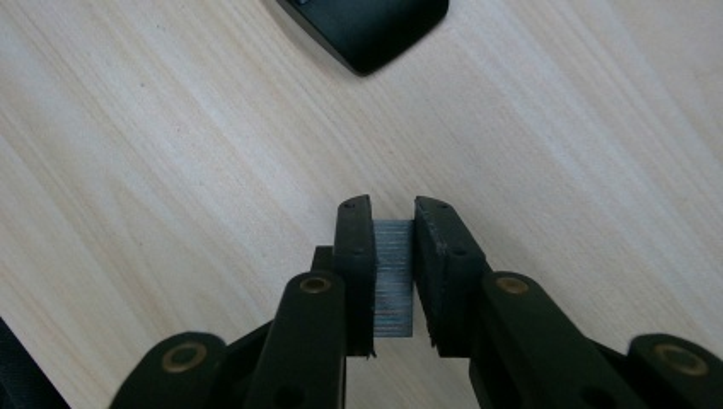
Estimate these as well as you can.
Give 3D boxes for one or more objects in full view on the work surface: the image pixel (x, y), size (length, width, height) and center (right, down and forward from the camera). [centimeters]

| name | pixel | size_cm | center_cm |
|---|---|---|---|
| black plastic object | [449, 266] | [4.0, 1.6, 3.6] | [2.4, 1.9, 10.8] |

